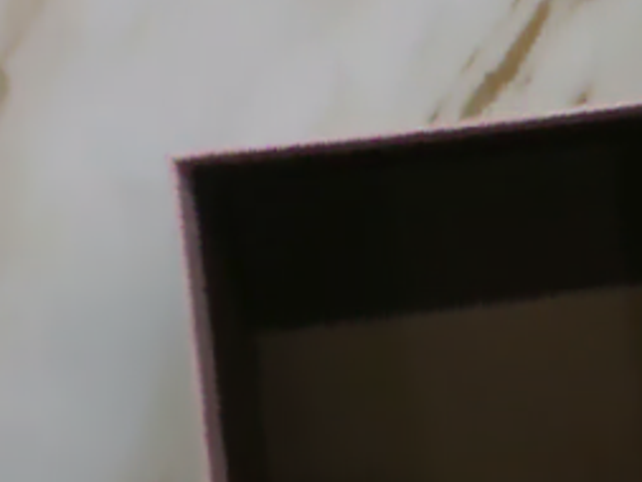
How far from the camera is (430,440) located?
0.338 meters

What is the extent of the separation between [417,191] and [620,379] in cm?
8.3

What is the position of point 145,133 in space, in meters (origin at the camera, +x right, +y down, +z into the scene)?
(-0.051, -0.032, 0.356)

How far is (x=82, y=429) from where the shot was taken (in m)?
0.354

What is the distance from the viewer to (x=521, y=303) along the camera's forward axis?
33.7 cm

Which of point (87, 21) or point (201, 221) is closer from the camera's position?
point (201, 221)

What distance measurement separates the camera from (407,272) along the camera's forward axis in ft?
1.120

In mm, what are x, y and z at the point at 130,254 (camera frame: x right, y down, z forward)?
(-56, 4, 355)

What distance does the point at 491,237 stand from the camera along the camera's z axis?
33.9 cm

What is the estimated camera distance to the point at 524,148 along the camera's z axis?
1.068 ft

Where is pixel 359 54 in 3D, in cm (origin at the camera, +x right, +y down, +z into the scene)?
(1.2, -5.6, 34.9)

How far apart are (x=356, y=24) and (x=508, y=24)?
46 mm

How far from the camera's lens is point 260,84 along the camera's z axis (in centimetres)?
35.2

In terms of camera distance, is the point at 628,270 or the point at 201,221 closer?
the point at 201,221

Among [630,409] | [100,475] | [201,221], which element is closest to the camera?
[201,221]

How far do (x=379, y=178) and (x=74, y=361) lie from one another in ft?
0.346

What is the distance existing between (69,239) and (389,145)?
0.117 m

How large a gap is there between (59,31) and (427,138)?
13.4 centimetres

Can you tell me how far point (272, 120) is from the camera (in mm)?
351

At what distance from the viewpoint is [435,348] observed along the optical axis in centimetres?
33.9

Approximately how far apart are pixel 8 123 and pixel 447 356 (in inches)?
5.81

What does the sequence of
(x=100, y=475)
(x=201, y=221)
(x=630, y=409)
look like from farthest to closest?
(x=100, y=475)
(x=630, y=409)
(x=201, y=221)

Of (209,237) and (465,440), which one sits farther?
(465,440)
